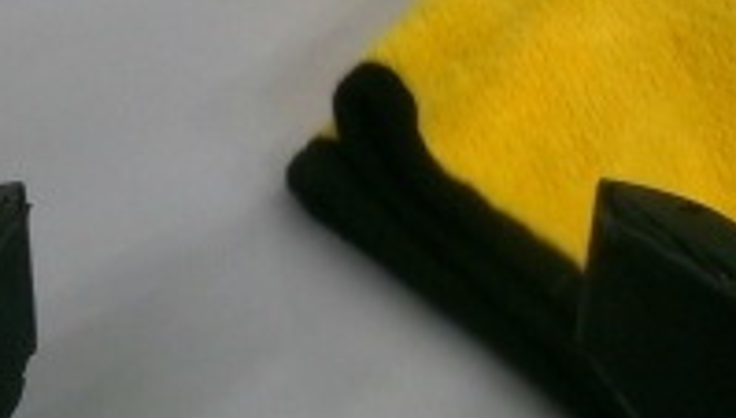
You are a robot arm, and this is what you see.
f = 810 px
Q: What's the range from the camera to the spot at (x=467, y=234)?
A: 6.2 inches
Q: Are the camera and the spot at (x=16, y=349) more than 2.2 inches apart? Yes or no?
A: Yes
Q: the spot at (x=593, y=319) further than 2.3 inches from cam
Yes or no?
A: Yes
Q: Camera distance of the spot at (x=364, y=327)?
A: 5.9 inches
Q: Estimate depth: the spot at (x=83, y=234).
A: 5.4 inches
Q: depth from camera for the spot at (x=234, y=264)
A: 5.8 inches
Q: Estimate the distance from the camera to the spot at (x=379, y=216).
A: 6.2 inches
